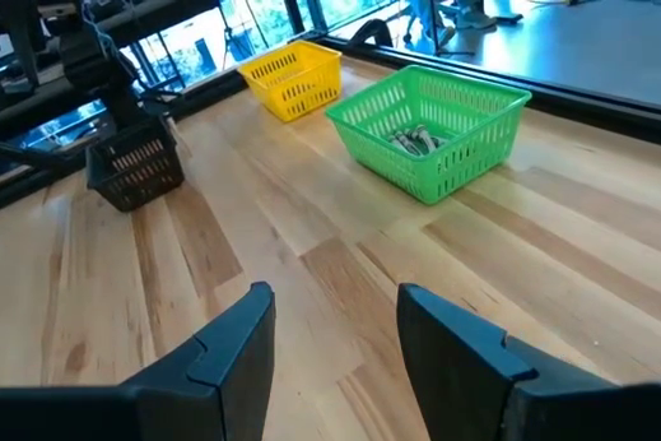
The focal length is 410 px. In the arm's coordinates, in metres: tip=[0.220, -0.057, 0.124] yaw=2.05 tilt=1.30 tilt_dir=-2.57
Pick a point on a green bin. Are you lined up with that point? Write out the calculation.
Green bin: at (466, 108)
Where the gripper would land if lowered straight down: below the image
Gap right in the image ≈ 0.113 m
Gap up in the image ≈ 0.293 m
Image right, in the arm's axes = (cos(yaw), sin(yaw)) = (cos(2.05), sin(2.05)) = (-0.461, 0.887)
Image up, in the arm's axes = (-sin(yaw), cos(yaw)) = (-0.887, -0.461)
Move = gap right × image right + gap up × image up = 0.113 × (-0.461, 0.887) + 0.293 × (-0.887, -0.461) = (-0.312, -0.035) m
New position = tip + move = (0.220, -0.057) + (-0.312, -0.035) = (-0.092, -0.092) m
Distance to move = √((-0.312)² + (-0.035)²) = 0.314 m
Lined up (within 0.02 m)? 0.314 ≥ 0.02, so no
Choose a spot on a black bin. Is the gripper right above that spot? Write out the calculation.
Black bin: at (140, 165)
Where the gripper would land if lowered straight down: below the image
Gap right in the image ≈ -0.235 m
Gap up in the image ≈ 0.346 m
Image right, in the arm's axes = (cos(yaw), sin(yaw)) = (cos(2.05), sin(2.05)) = (-0.461, 0.887)
Image up, in the arm's axes = (-sin(yaw), cos(yaw)) = (-0.887, -0.461)
Move = gap right × image right + gap up × image up = -0.235 × (-0.461, 0.887) + 0.346 × (-0.887, -0.461) = (-0.199, -0.368) m
New position = tip + move = (0.220, -0.057) + (-0.199, -0.368) = (0.021, -0.425) m
Distance to move = √((-0.199)² + (-0.368)²) = 0.418 m
Lined up (within 0.02 m)? 0.418 ≥ 0.02, so no
